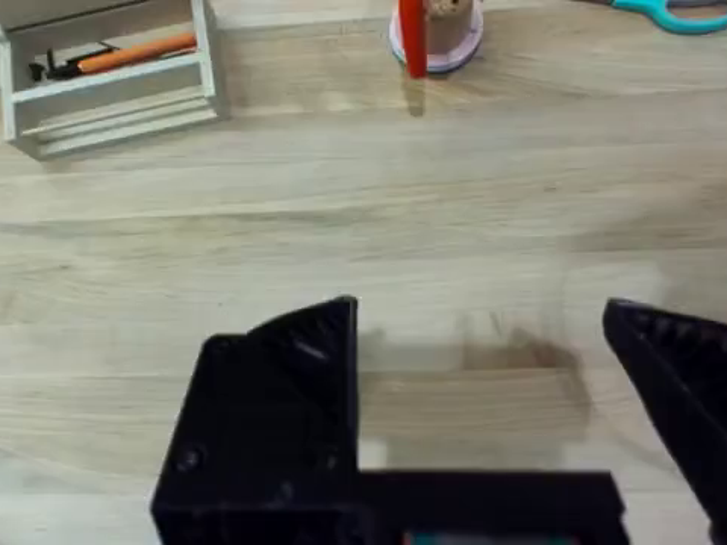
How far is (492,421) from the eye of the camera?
1.386 ft

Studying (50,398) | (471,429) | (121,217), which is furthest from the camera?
(121,217)

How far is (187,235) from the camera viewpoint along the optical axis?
18.89 inches

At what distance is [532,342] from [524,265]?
0.206 feet

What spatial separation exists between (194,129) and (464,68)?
0.820 ft

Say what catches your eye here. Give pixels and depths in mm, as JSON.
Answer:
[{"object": "beige box", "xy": [105, 74], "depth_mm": 477}]

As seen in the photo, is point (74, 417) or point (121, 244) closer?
point (74, 417)

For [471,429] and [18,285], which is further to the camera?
[18,285]

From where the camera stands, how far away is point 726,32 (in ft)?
1.585

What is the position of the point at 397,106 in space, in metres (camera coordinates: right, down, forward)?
(0.031, -0.148, 0.493)

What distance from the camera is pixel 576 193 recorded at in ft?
1.509

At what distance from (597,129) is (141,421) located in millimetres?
450

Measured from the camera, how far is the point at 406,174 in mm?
477

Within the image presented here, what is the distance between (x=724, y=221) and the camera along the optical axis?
444 mm

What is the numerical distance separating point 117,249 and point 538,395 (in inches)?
14.70

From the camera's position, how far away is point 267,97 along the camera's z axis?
1.661ft

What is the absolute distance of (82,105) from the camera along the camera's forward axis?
0.503 meters

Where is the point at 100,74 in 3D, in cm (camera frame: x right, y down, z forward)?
(-22.7, -17.1, 47.6)
